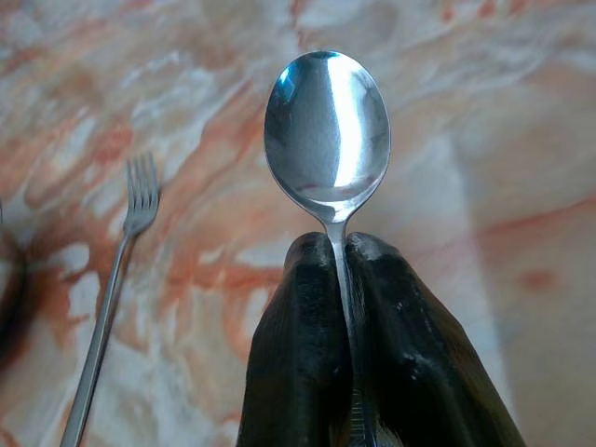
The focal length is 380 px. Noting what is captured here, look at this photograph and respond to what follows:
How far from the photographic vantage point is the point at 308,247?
0.289 ft

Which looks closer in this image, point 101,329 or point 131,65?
point 101,329

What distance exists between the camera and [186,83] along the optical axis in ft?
1.050

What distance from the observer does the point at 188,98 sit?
30.4 cm

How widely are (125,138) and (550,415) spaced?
31.4cm

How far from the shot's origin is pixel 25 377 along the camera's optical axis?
0.196 metres

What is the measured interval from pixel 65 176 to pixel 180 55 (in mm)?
154

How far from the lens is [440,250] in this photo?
0.162m

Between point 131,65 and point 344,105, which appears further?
point 131,65

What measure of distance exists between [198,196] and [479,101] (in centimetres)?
17.1

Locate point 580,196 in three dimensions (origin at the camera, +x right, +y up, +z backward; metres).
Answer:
(0.119, 0.011, -0.157)

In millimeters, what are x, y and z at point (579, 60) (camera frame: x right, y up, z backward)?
(150, 87, -199)

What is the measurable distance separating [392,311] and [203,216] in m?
0.173

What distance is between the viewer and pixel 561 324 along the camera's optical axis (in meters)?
0.133

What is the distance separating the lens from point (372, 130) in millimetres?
118

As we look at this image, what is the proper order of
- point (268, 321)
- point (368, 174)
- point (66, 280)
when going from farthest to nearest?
point (66, 280) > point (368, 174) > point (268, 321)

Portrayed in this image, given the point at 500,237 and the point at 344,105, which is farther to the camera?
the point at 500,237

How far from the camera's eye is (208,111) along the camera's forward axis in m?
0.285

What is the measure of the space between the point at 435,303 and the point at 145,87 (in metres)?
0.347

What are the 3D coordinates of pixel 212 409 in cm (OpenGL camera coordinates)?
(-3.6, -7.8, -15.5)

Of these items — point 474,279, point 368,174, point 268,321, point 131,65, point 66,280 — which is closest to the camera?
point 268,321

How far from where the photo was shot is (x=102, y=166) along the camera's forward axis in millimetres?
289

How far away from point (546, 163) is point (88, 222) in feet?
0.894
